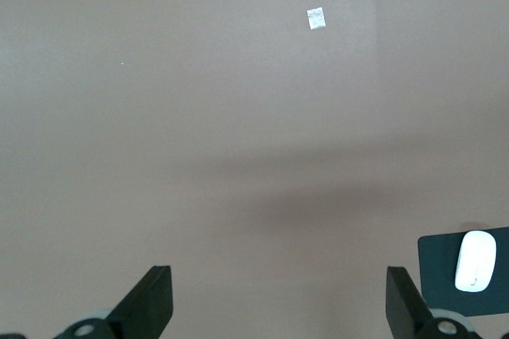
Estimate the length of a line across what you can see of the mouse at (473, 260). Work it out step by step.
Actual size: about 6.1 cm
Opposite edges: (458, 258), (494, 265)
Size in pixels = sqrt((494 - 458)^2 + (265 - 258)^2) = 37 px
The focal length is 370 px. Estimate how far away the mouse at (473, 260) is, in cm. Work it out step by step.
Distance from the camera = focal length * actual size / size in pixels = 370 * 6.1 / 37 = 61.0 cm
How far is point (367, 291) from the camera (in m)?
0.652
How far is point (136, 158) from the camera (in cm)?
62.0
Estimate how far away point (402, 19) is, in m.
0.564
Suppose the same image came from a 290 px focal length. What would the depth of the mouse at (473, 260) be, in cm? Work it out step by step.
Distance from the camera = focal length * actual size / size in pixels = 290 * 6.1 / 37 = 47.8 cm
